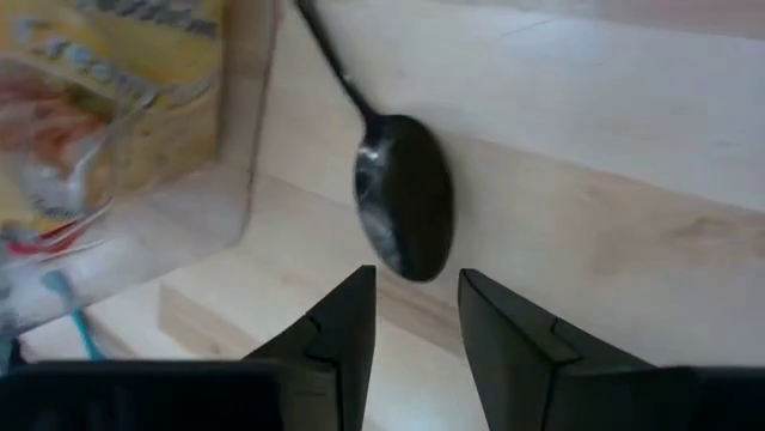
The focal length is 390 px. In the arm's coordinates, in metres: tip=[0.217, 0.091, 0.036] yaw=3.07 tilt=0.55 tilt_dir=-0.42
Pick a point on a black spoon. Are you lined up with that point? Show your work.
Black spoon: pixel (404, 214)
Spot straight below the gripper: (472, 245)
Offset right in the picture: about -0.018 m
Offset up in the picture: about 0.014 m
Picture right, in the arm's axes = (cos(yaw), sin(yaw)) = (cos(3.07), sin(3.07)) = (-0.997, 0.072)
Picture up, in the arm's axes = (-sin(yaw), cos(yaw)) = (-0.072, -0.997)
Move = offset right * picture right + offset up * picture up = -0.018 * (-0.997, 0.072) + 0.014 * (-0.072, -0.997) = (0.017, -0.015) m
Goal = tip + move = (0.217, 0.091) + (0.017, -0.015) = (0.234, 0.076) m
Distance to move = sqrt(0.017^2 + (-0.015)^2) = 0.023 m
Lined up (within 0.02 m)? 0.023 >= 0.02, so no
